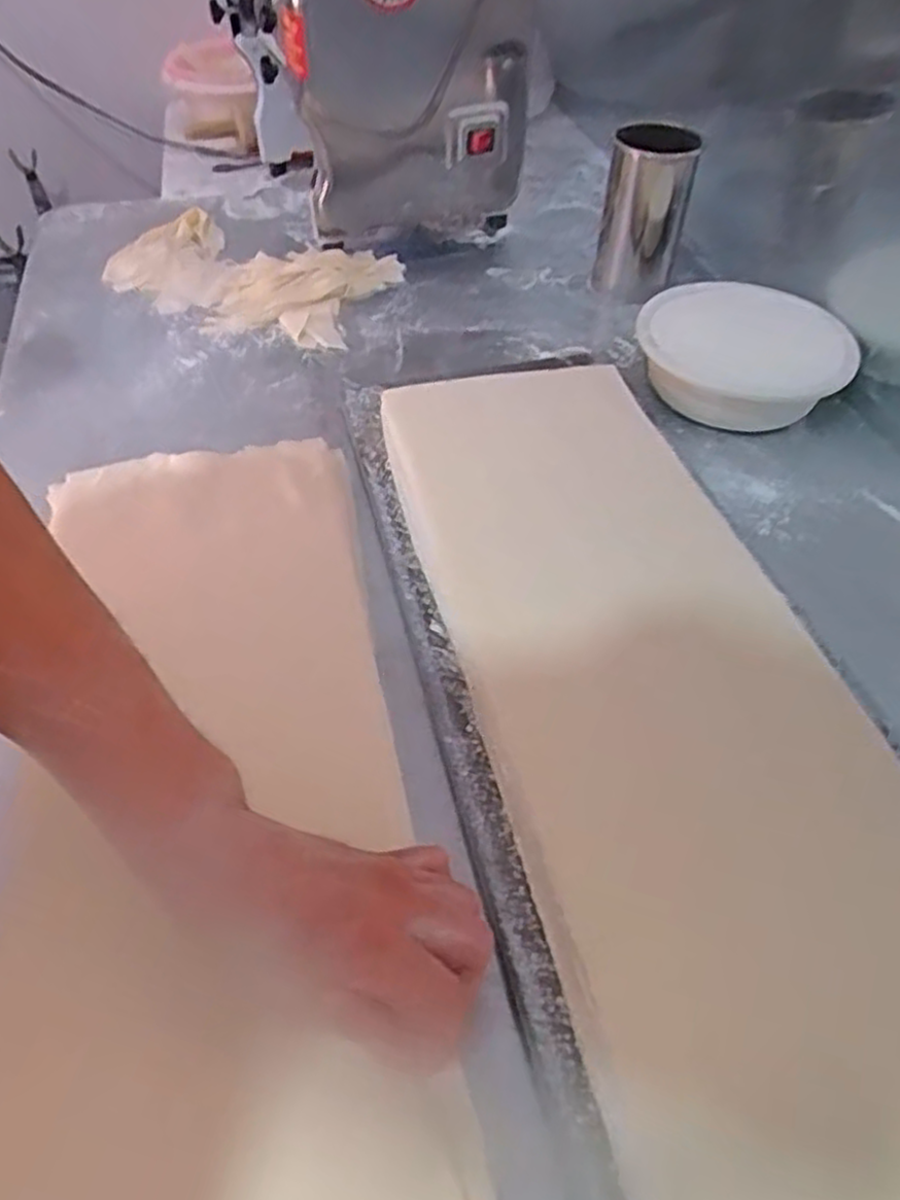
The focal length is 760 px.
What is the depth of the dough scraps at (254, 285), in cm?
86.4
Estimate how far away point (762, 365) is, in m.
0.690
